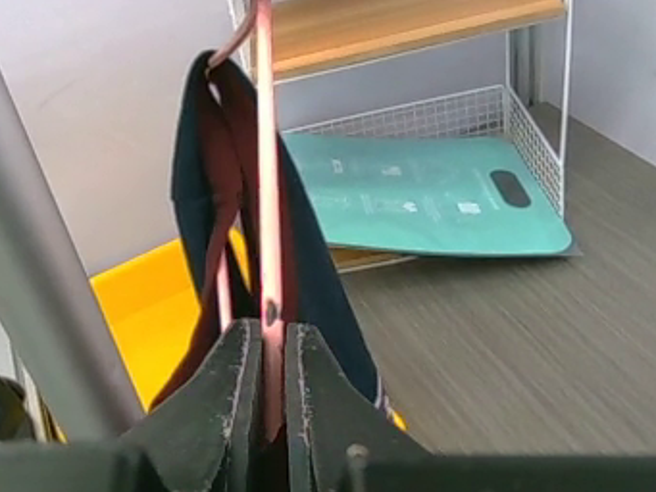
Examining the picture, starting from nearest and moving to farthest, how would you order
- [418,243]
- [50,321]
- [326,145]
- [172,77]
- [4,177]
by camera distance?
1. [4,177]
2. [50,321]
3. [418,243]
4. [172,77]
5. [326,145]

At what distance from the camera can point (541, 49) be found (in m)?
1.008

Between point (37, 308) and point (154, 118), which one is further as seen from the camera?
point (154, 118)

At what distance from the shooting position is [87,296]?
0.513 ft

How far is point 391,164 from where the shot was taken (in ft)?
2.946

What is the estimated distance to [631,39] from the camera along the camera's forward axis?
34.13 inches

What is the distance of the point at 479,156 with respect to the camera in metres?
0.932

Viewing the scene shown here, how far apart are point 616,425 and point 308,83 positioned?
0.526 m

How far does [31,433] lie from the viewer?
63.4 cm

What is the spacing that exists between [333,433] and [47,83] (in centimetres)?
79.5

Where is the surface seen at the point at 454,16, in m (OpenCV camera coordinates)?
(0.118, -0.215, 0.711)

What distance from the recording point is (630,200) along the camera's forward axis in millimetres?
860

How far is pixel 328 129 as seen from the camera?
955 mm

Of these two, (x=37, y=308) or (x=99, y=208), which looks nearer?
(x=37, y=308)

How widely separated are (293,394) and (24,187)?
67 millimetres

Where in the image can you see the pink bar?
(264, 135)

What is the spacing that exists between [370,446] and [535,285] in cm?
72.0

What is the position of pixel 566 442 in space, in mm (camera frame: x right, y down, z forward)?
(195, 162, 626)
